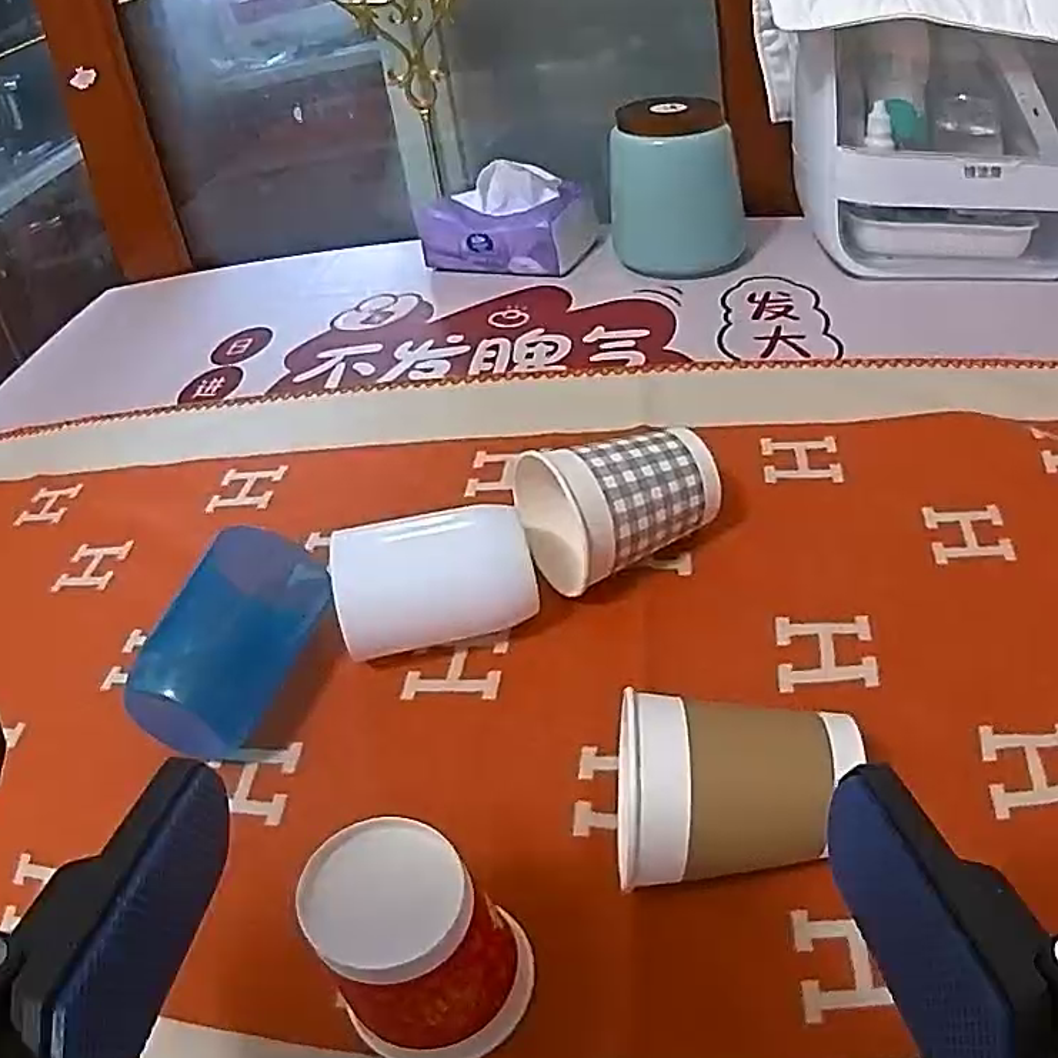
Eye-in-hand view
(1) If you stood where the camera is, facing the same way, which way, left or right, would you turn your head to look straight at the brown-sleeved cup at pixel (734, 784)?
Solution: right
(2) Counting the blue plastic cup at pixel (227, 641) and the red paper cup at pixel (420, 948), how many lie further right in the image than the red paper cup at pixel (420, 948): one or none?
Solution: none
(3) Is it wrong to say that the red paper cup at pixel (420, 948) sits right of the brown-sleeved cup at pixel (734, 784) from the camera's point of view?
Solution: yes
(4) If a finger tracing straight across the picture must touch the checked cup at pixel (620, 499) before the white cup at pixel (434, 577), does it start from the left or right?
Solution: right
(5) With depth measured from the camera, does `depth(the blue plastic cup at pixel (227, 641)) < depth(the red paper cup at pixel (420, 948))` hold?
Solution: no
